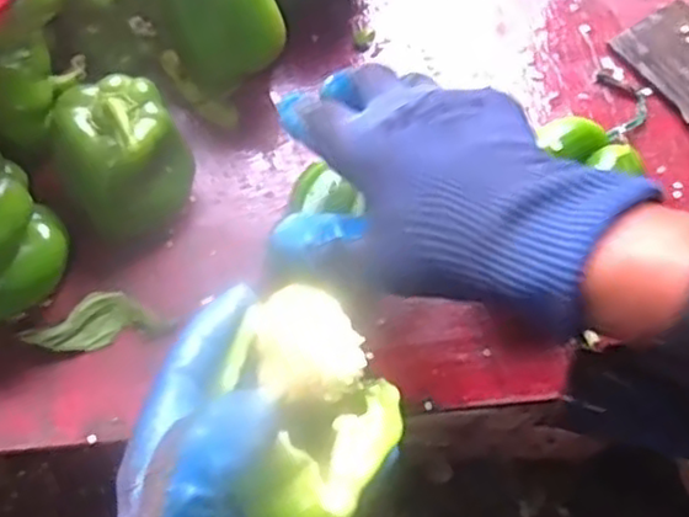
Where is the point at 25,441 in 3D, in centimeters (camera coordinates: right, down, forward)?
(-17.7, 10.1, 43.9)

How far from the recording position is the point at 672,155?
53.1 centimetres

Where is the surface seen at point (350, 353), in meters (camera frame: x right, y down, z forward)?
(0.002, 0.038, 0.326)

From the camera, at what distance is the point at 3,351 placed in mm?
457

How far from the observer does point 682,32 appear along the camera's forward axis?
1.856ft

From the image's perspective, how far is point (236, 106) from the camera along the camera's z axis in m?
0.529

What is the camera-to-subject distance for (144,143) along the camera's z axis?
1.465 ft

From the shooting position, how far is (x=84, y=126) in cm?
44.4

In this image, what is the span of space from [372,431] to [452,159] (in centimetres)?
11.8

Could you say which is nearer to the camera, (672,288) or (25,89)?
(672,288)

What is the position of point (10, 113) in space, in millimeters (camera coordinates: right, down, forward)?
(-192, -83, 462)

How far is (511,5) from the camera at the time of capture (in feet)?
1.869

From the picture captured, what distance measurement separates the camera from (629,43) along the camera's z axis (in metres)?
0.560

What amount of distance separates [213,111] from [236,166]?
0.044 m

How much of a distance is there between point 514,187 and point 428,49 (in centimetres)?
24.1

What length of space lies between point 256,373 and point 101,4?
278 millimetres

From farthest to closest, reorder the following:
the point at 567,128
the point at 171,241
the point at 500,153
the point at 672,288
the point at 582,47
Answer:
1. the point at 582,47
2. the point at 171,241
3. the point at 567,128
4. the point at 500,153
5. the point at 672,288

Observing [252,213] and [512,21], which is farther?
[512,21]

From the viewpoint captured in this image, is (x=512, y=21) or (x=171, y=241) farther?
(x=512, y=21)

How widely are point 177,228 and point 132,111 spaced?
0.264ft

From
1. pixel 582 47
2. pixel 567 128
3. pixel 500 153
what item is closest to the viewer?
pixel 500 153

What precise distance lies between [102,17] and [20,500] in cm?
50.3

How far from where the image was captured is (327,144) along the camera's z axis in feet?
1.229
